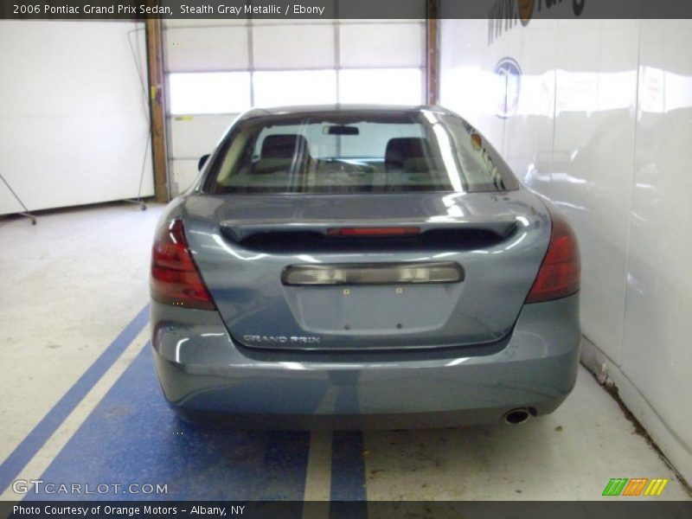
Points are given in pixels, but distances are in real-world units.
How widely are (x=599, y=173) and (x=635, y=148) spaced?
1.57ft

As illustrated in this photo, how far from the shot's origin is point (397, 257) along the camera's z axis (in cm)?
235

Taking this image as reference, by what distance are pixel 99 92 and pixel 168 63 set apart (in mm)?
1329

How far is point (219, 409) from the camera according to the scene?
95.7 inches

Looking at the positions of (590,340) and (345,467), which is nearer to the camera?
(345,467)

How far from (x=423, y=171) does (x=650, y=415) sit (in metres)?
1.44

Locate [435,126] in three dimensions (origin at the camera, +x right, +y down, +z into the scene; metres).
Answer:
(0.42, -0.62, 3.32)

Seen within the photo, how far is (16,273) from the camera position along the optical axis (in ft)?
21.5

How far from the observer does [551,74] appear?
14.9 feet

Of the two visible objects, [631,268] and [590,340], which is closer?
[631,268]

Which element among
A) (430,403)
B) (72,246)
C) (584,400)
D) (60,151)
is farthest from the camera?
(60,151)

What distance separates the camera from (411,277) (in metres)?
2.34

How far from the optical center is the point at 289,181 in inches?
115

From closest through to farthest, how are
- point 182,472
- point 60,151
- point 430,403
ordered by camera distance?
point 430,403
point 182,472
point 60,151

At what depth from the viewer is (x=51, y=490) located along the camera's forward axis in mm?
2727

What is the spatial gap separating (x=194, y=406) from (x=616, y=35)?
8.53 feet

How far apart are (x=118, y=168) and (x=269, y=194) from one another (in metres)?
9.42

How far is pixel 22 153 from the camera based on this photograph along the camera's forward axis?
32.6 ft

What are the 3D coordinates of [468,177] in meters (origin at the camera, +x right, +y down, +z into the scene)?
(0.51, -0.34, 2.94)

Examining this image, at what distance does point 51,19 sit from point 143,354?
781 centimetres

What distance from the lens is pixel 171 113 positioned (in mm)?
11992

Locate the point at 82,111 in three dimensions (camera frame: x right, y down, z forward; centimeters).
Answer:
(-402, -227, 1081)

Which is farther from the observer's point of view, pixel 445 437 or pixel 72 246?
pixel 72 246
